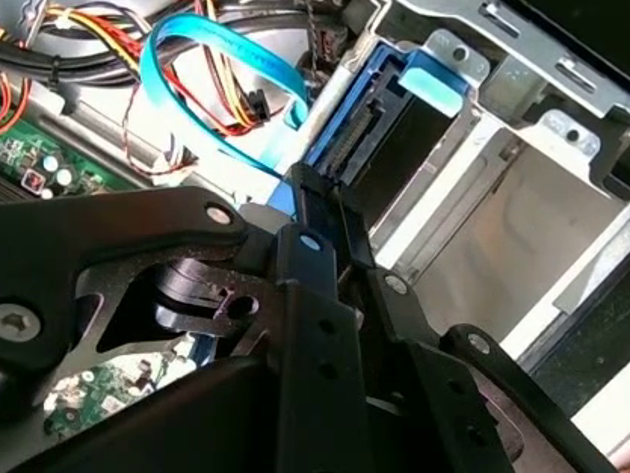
Query: Along the viewing direction, how far away is pixel (171,334), in cm? Return JSON.
Result: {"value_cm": 11.1}
Query: depth check: pixel (153,446) vs pixel (431,133), which is farther
Return JSON.
Result: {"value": "pixel (431,133)"}
Query: How far away from the viewer does pixel (138,233) sit, in cm? Return JSON.
Result: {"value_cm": 9.6}
